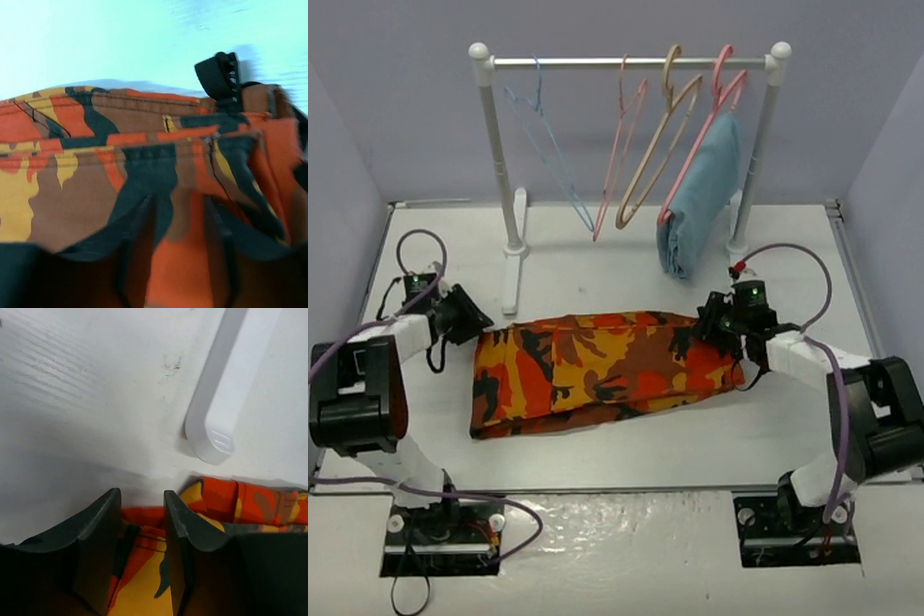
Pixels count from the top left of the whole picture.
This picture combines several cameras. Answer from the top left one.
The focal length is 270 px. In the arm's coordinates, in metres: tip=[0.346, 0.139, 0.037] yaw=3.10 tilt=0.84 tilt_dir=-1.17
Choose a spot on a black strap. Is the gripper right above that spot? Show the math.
Black strap: pixel (220, 75)
Where the gripper would land: (178, 200)
Error right in the picture: about 0.022 m
Error up in the picture: about 0.066 m
Picture right, in the arm's axes = (cos(yaw), sin(yaw)) = (cos(3.10), sin(3.10)) = (-0.999, 0.042)
Picture up, in the arm's axes = (-sin(yaw), cos(yaw)) = (-0.042, -0.999)
Move = error right * picture right + error up * picture up = 0.022 * (-0.999, 0.042) + 0.066 * (-0.042, -0.999) = (-0.025, -0.065) m
Goal = tip + move = (0.346, 0.139) + (-0.025, -0.065) = (0.321, 0.074) m
Distance to move = sqrt((-0.025)^2 + (-0.065)^2) = 0.070 m
Lined up (within 0.02 m)? 0.070 >= 0.02, so no
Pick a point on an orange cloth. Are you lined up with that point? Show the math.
Orange cloth: pixel (98, 157)
Where the gripper would land: (178, 200)
Error right in the picture: about -0.059 m
Error up in the picture: about 0.022 m
Picture right, in the arm's axes = (cos(yaw), sin(yaw)) = (cos(3.10), sin(3.10)) = (-0.999, 0.042)
Picture up, in the arm's axes = (-sin(yaw), cos(yaw)) = (-0.042, -0.999)
Move = error right * picture right + error up * picture up = -0.059 * (-0.999, 0.042) + 0.022 * (-0.042, -0.999) = (0.058, -0.024) m
Goal = tip + move = (0.346, 0.139) + (0.058, -0.024) = (0.404, 0.115) m
Distance to move = sqrt(0.058^2 + (-0.024)^2) = 0.063 m
Lined up (within 0.02 m)? 0.063 >= 0.02, so no
